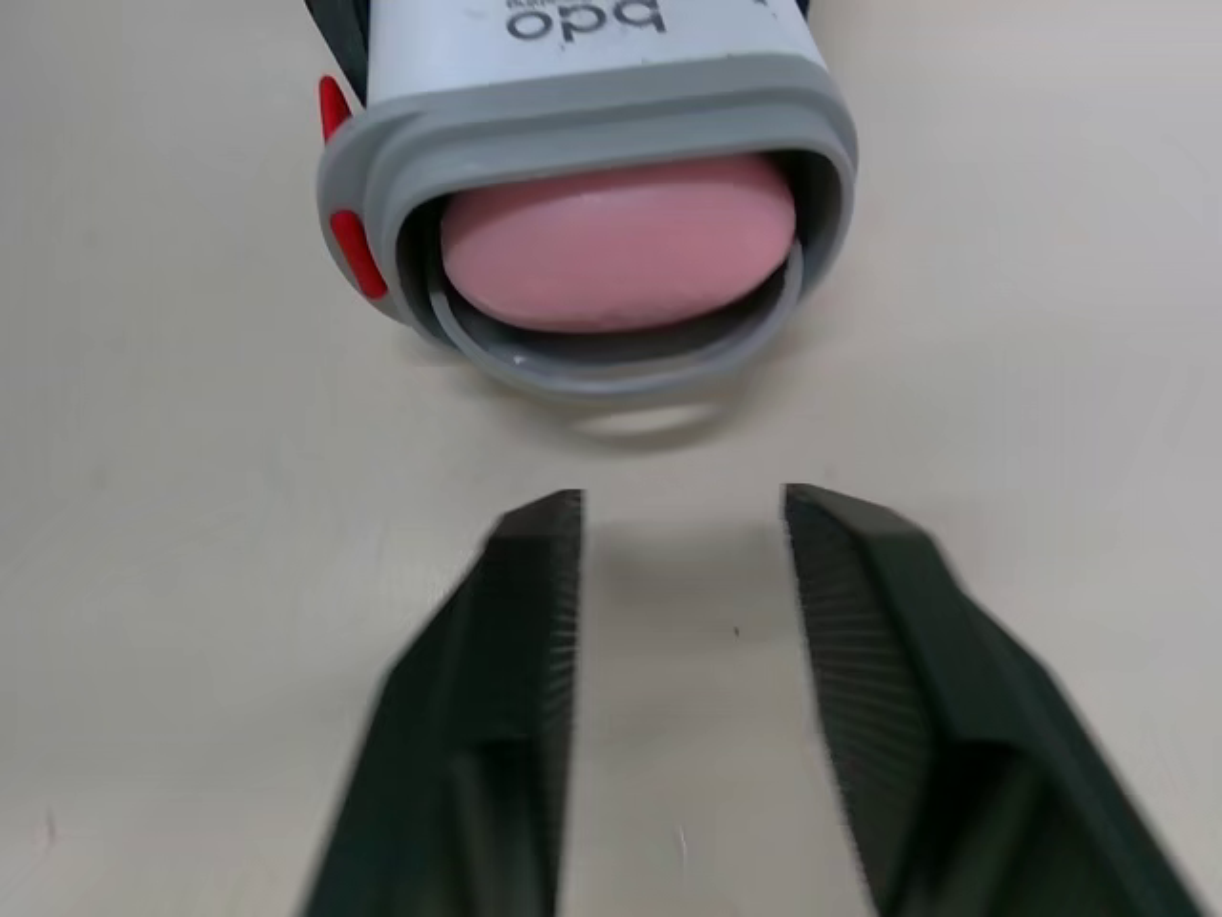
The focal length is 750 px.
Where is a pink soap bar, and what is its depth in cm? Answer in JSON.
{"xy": [646, 247], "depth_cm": 9.3}
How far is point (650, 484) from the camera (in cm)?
11.9
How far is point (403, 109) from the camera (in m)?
0.09
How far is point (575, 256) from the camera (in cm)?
9.3
